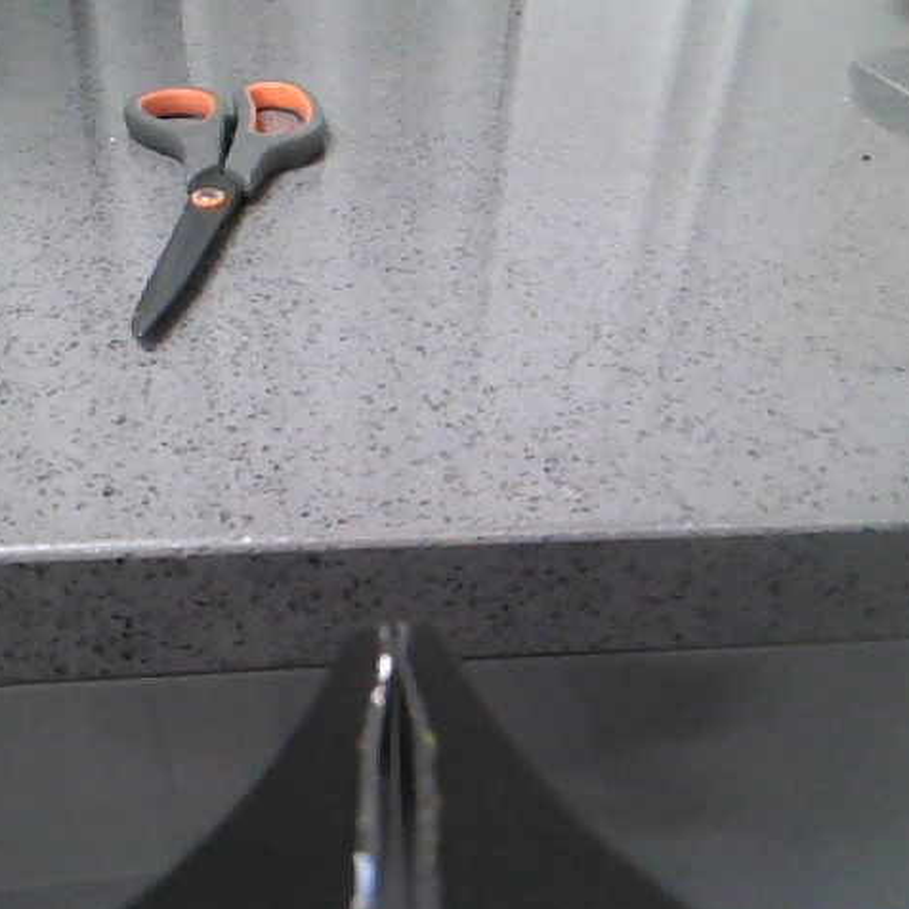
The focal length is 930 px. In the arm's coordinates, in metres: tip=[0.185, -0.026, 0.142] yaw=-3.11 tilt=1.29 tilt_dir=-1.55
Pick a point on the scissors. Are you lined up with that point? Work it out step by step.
Scissors: at (218, 182)
Spot straight below the gripper: (398, 863)
Offset right in the picture ~ -0.054 m
Offset up in the picture ~ 0.236 m
Picture right, in the arm's axes = (cos(yaw), sin(yaw)) = (cos(-3.11), sin(-3.11)) = (-1.000, -0.032)
Picture up, in the arm's axes = (-sin(yaw), cos(yaw)) = (0.032, -1.000)
Move = offset right * picture right + offset up * picture up = -0.054 * (-1.000, -0.032) + 0.236 * (0.032, -1.000) = (0.062, -0.234) m
Goal = tip + move = (0.185, -0.026) + (0.062, -0.234) = (0.247, -0.260) m
Distance to move = sqrt(0.062**2 + (-0.234)**2) = 0.242 m
Lined up (within 0.02 m)? 0.242 >= 0.02, so no
